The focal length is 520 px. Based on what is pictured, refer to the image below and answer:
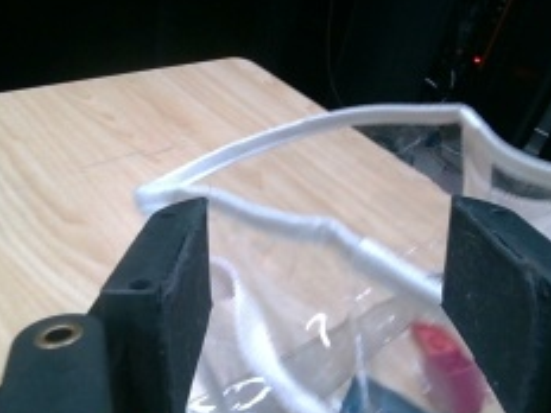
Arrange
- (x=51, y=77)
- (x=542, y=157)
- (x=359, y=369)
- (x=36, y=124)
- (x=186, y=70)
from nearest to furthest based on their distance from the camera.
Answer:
1. (x=359, y=369)
2. (x=36, y=124)
3. (x=186, y=70)
4. (x=51, y=77)
5. (x=542, y=157)

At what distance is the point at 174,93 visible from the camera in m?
0.596

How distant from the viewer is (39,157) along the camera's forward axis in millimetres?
456

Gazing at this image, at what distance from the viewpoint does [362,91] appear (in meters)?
1.692

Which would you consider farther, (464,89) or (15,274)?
(464,89)

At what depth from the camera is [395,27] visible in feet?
5.067

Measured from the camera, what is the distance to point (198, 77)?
640mm

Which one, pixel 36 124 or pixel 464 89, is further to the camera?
pixel 464 89

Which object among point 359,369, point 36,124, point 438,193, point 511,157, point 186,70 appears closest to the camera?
point 511,157

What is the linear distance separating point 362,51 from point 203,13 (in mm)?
507

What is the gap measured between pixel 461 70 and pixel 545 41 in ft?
1.379

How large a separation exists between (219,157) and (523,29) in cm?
182.9

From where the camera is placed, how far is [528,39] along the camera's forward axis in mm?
1695

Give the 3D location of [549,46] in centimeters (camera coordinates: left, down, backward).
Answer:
(-81.6, -47.7, -150.3)

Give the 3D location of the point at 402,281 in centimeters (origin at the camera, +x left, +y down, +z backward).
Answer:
(-3.7, 2.2, -15.0)

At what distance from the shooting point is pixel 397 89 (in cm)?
163.7

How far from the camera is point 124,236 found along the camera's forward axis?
0.400 meters

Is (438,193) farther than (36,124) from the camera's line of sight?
Yes

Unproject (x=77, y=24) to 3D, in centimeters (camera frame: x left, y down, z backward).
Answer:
(51.3, -47.2, -133.8)

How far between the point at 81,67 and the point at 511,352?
1514mm

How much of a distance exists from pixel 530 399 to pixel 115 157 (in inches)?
17.76

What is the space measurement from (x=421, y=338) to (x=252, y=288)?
18.0 cm

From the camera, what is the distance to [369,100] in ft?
5.568
